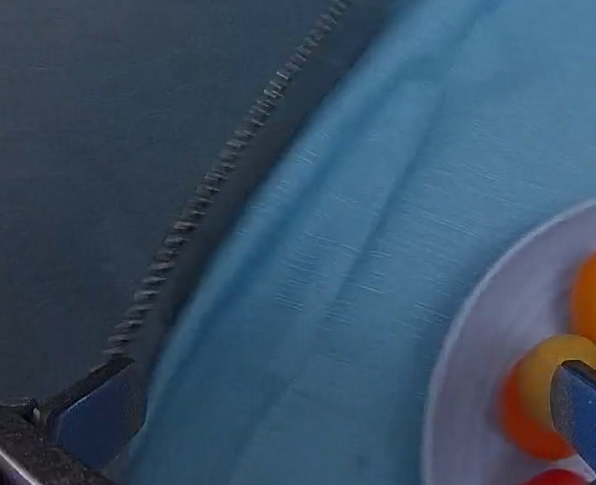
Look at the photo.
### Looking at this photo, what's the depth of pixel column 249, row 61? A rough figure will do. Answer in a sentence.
The distance from the camera to pixel column 249, row 61 is 10 inches.

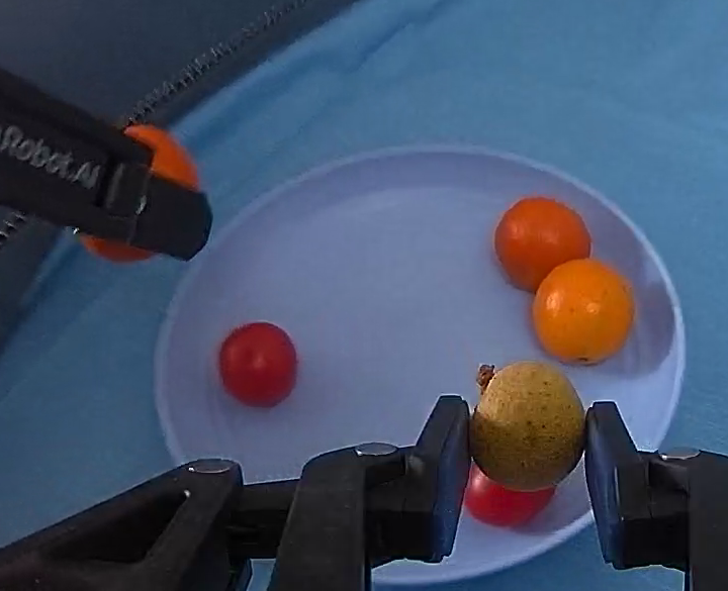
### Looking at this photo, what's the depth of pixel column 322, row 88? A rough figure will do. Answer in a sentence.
The distance from the camera to pixel column 322, row 88 is 16 inches.

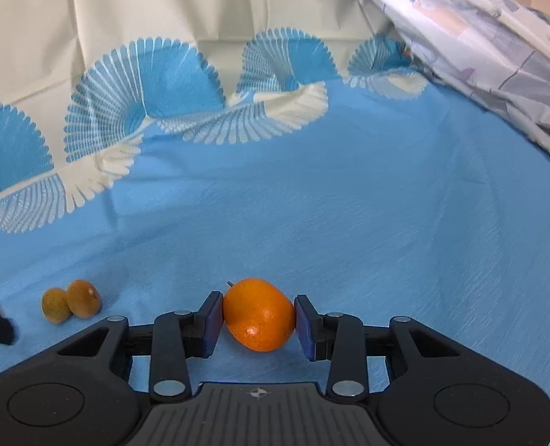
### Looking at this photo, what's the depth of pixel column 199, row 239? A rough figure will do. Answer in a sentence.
The distance from the camera to pixel column 199, row 239 is 9 inches.

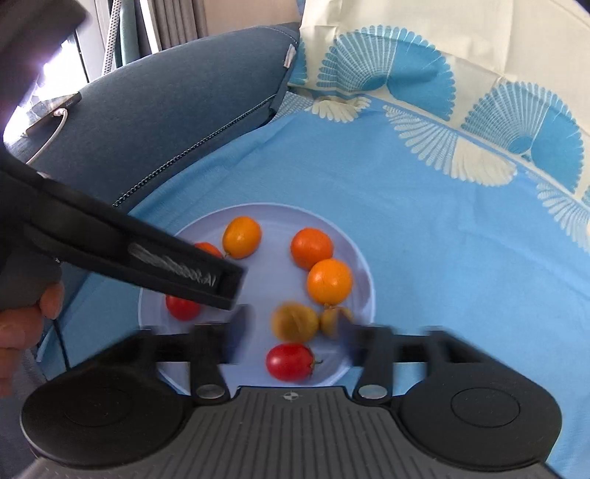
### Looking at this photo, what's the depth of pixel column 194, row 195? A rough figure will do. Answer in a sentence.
The distance from the camera to pixel column 194, row 195 is 13 inches.

